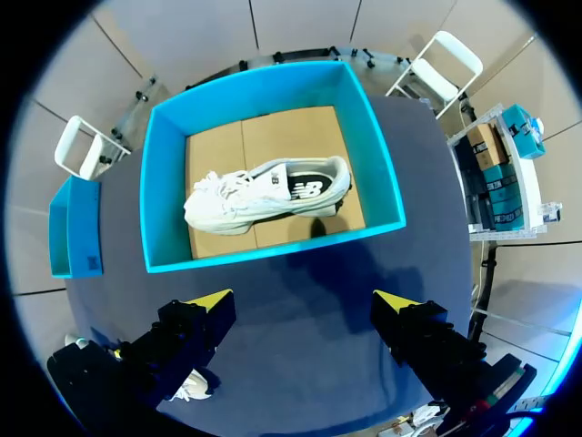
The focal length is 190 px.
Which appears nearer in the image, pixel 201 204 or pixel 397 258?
pixel 201 204

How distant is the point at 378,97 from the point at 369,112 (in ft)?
0.790

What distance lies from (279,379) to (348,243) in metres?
0.349

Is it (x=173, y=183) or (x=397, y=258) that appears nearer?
(x=173, y=183)

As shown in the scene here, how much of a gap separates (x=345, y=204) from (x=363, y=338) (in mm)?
287

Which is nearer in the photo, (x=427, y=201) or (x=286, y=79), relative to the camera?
(x=286, y=79)

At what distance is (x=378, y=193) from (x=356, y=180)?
90mm

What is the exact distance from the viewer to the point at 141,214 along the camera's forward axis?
21.4 centimetres

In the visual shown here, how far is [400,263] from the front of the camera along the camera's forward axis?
1.179 feet

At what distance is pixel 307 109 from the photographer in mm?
374

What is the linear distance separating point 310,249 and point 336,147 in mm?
212

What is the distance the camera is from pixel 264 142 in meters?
0.365

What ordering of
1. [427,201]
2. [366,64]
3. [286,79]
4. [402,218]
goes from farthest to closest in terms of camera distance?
[366,64] → [427,201] → [286,79] → [402,218]

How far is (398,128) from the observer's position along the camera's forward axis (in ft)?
1.261

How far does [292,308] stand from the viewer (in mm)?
346

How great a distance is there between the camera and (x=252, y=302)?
34.4cm

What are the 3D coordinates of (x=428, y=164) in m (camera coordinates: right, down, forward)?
(0.305, -0.145, 0.381)

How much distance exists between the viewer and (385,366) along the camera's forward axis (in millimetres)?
339

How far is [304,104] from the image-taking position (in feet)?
1.182

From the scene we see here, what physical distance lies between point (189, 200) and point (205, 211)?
0.151 feet

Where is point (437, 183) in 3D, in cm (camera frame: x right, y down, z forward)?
(32.7, -9.8, 37.8)

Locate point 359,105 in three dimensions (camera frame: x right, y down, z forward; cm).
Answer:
(8.9, -19.0, 25.5)

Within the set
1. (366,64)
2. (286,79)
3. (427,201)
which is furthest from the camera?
(366,64)
